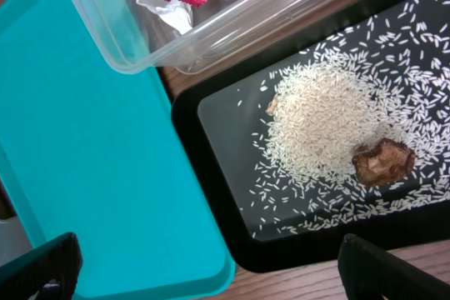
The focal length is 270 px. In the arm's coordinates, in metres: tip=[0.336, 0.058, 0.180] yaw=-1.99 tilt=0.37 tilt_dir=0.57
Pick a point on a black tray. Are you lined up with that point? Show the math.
Black tray: at (445, 220)
Spot straight below the gripper: (267, 143)
Error right in the image ≈ 0.155 m
Error up in the image ≈ -0.057 m
Image right, in the arm's axes = (cos(yaw), sin(yaw)) = (cos(-1.99), sin(-1.99)) = (-0.407, -0.913)
Image up, in the arm's axes = (-sin(yaw), cos(yaw)) = (0.913, -0.407)
Move = error right × image right + error up × image up = 0.155 × (-0.407, -0.913) + (-0.057) × (0.913, -0.407) = (-0.115, -0.118) m
New position = tip + move = (0.336, 0.058) + (-0.115, -0.118) = (0.221, -0.060) m
Distance to move = √((-0.115)² + (-0.118)²) = 0.165 m
Lined up (within 0.02 m)? 0.165 ≥ 0.02, so no
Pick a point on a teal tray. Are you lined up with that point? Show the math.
Teal tray: at (71, 117)
Spot straight below the gripper: (267, 143)
Error right in the image ≈ -0.248 m
Error up in the image ≈ 0.015 m
Image right, in the arm's axes = (cos(yaw), sin(yaw)) = (cos(-1.99), sin(-1.99)) = (-0.407, -0.913)
Image up, in the arm's axes = (-sin(yaw), cos(yaw)) = (0.913, -0.407)
Move = error right × image right + error up × image up = -0.248 × (-0.407, -0.913) + 0.015 × (0.913, -0.407) = (0.115, 0.220) m
New position = tip + move = (0.336, 0.058) + (0.115, 0.220) = (0.451, 0.278) m
Distance to move = √(0.115² + 0.220²) = 0.248 m
Lined up (within 0.02 m)? 0.248 ≥ 0.02, so no
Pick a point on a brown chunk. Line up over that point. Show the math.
Brown chunk: at (383, 165)
Spot straight below the gripper: (267, 143)
Error right in the image ≈ 0.096 m
Error up in the image ≈ -0.007 m
Image right, in the arm's axes = (cos(yaw), sin(yaw)) = (cos(-1.99), sin(-1.99)) = (-0.407, -0.913)
Image up, in the arm's axes = (-sin(yaw), cos(yaw)) = (0.913, -0.407)
Move = error right × image right + error up × image up = 0.096 × (-0.407, -0.913) + (-0.007) × (0.913, -0.407) = (-0.045, -0.085) m
New position = tip + move = (0.336, 0.058) + (-0.045, -0.085) = (0.291, -0.027) m
Distance to move = √((-0.045)² + (-0.085)²) = 0.096 m
Lined up already (within 0.02 m)? 0.096 ≥ 0.02, so no
